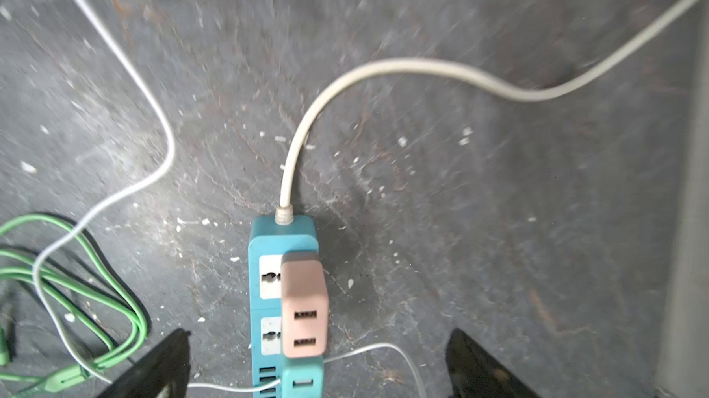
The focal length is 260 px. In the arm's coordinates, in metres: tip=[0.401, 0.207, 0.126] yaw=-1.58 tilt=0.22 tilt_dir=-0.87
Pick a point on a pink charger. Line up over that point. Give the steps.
Pink charger: pixel (303, 306)
Spot straight below the gripper: (299, 208)
Gap right in the picture ≈ -0.004 m
Gap up in the picture ≈ -0.022 m
Picture right, in the arm's axes = (cos(yaw), sin(yaw)) = (cos(-1.58), sin(-1.58)) = (-0.009, -1.000)
Picture up, in the arm's axes = (-sin(yaw), cos(yaw)) = (1.000, -0.009)
Move = gap right × picture right + gap up × picture up = -0.004 × (-0.009, -1.000) + (-0.022) × (1.000, -0.009) = (-0.022, 0.004) m
Goal = tip + move = (0.401, 0.207) + (-0.022, 0.004) = (0.379, 0.211) m
Distance to move = √((-0.022)² + 0.004²) = 0.022 m
Already lined up (within 0.02 m)? 0.022 ≥ 0.02, so no
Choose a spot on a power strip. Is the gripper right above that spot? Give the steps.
Power strip: pixel (282, 231)
Spot straight below the gripper: (299, 208)
Gap right in the picture ≈ -0.014 m
Gap up in the picture ≈ -0.004 m
Picture right, in the arm's axes = (cos(yaw), sin(yaw)) = (cos(-1.58), sin(-1.58)) = (-0.009, -1.000)
Picture up, in the arm's axes = (-sin(yaw), cos(yaw)) = (1.000, -0.009)
Move = gap right × picture right + gap up × picture up = -0.014 × (-0.009, -1.000) + (-0.004) × (1.000, -0.009) = (-0.004, 0.014) m
Goal = tip + move = (0.401, 0.207) + (-0.004, 0.014) = (0.397, 0.221) m
Distance to move = √((-0.004)² + 0.014²) = 0.015 m
Lined up (within 0.02 m)? 0.015 < 0.02, so yes
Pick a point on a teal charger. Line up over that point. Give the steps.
Teal charger: pixel (301, 387)
Spot straight below the gripper: (299, 208)
Gap right in the picture ≈ -0.005 m
Gap up in the picture ≈ -0.078 m
Picture right, in the arm's axes = (cos(yaw), sin(yaw)) = (cos(-1.58), sin(-1.58)) = (-0.009, -1.000)
Picture up, in the arm's axes = (-sin(yaw), cos(yaw)) = (1.000, -0.009)
Move = gap right × picture right + gap up × picture up = -0.005 × (-0.009, -1.000) + (-0.078) × (1.000, -0.009) = (-0.078, 0.006) m
Goal = tip + move = (0.401, 0.207) + (-0.078, 0.006) = (0.323, 0.213) m
Distance to move = √((-0.078)² + 0.006²) = 0.078 m
Already lined up (within 0.02 m)? 0.078 ≥ 0.02, so no
